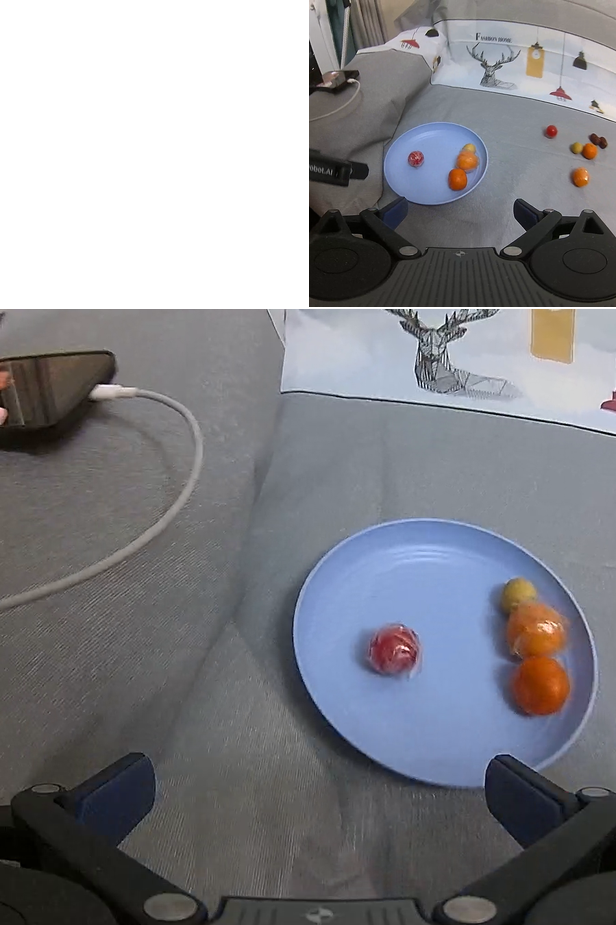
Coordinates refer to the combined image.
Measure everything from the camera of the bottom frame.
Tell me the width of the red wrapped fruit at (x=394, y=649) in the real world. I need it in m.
0.032m

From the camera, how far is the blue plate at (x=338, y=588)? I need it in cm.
34.3cm

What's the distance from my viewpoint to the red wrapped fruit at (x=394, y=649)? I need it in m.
0.302m

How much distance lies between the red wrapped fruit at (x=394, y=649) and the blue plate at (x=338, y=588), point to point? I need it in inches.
2.6in

